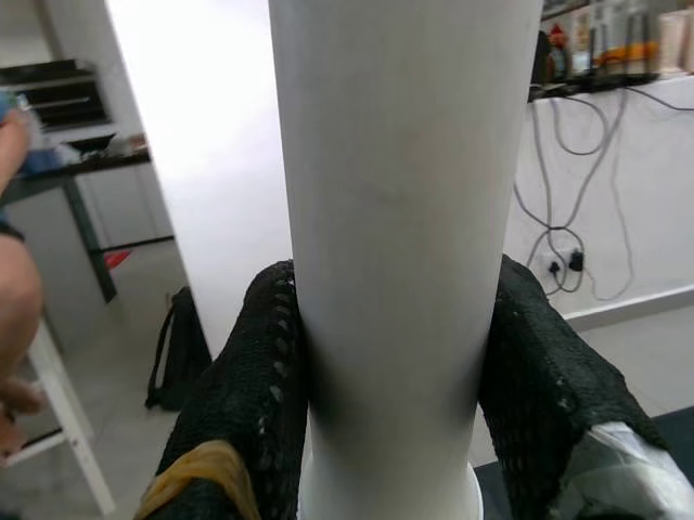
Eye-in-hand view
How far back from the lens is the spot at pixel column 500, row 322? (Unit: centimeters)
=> about 7.3 centimeters
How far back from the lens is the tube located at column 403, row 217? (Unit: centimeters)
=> about 5.7 centimeters
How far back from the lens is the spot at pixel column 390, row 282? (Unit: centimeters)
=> about 6.1 centimeters
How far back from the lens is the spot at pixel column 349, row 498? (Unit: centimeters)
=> about 8.6 centimeters
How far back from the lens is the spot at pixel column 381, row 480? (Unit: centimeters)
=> about 8.1 centimeters
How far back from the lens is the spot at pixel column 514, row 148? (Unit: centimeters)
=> about 6.0 centimeters
